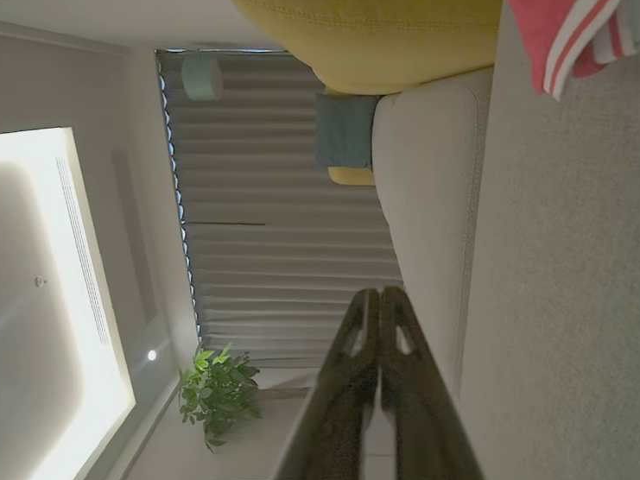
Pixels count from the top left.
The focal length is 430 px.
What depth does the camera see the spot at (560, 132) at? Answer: The depth is 22.3 centimeters.
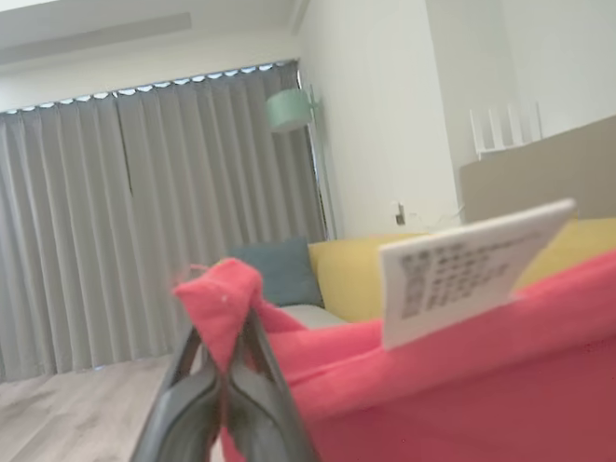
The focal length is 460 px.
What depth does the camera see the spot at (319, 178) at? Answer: The depth is 361.8 centimeters.
